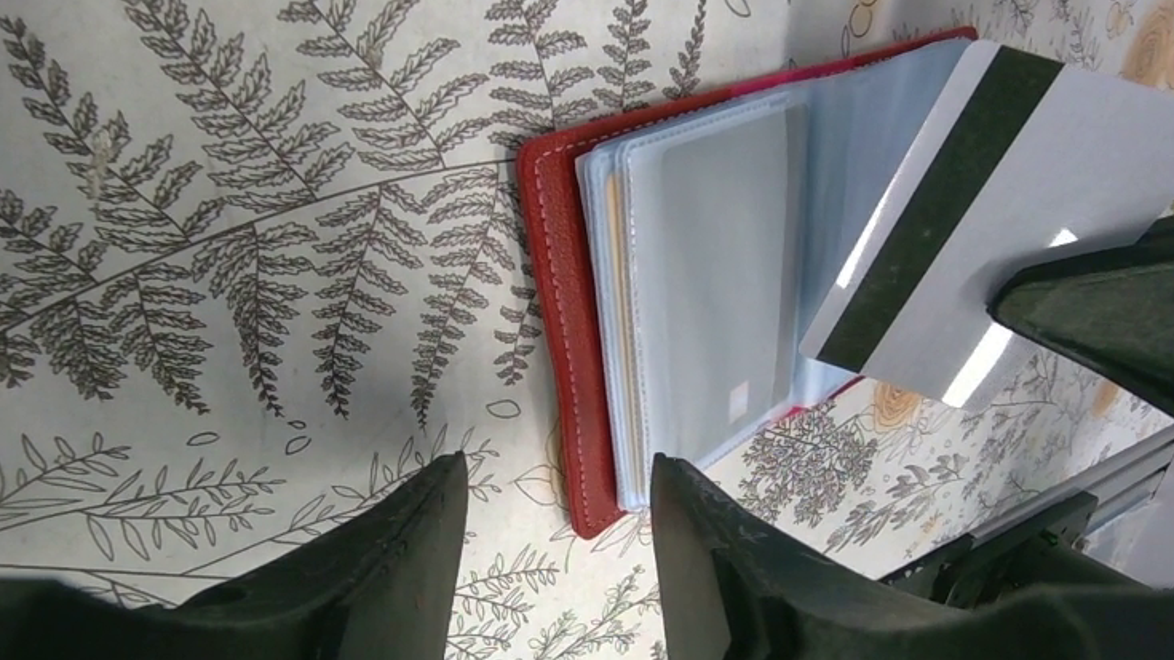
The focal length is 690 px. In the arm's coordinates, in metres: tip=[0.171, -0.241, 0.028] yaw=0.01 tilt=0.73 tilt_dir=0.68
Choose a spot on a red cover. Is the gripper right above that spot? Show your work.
Red cover: at (551, 203)
Spot straight below the gripper: (514, 435)
Error right in the picture ≈ 0.007 m
Error up in the picture ≈ 0.055 m
Picture right, in the arm's axes = (cos(yaw), sin(yaw)) = (cos(0.01), sin(0.01)) = (1.000, 0.010)
Picture up, in the arm's axes = (-sin(yaw), cos(yaw)) = (-0.010, 1.000)
Move = error right × picture right + error up × picture up = 0.007 × (1.000, 0.010) + 0.055 × (-0.010, 1.000) = (0.006, 0.055) m
Goal = tip + move = (0.171, -0.241) + (0.006, 0.055) = (0.177, -0.186) m
Length of the move = √(0.006² + 0.055²) = 0.055 m
Lined up (within 0.02 m)? 0.055 ≥ 0.02, so no
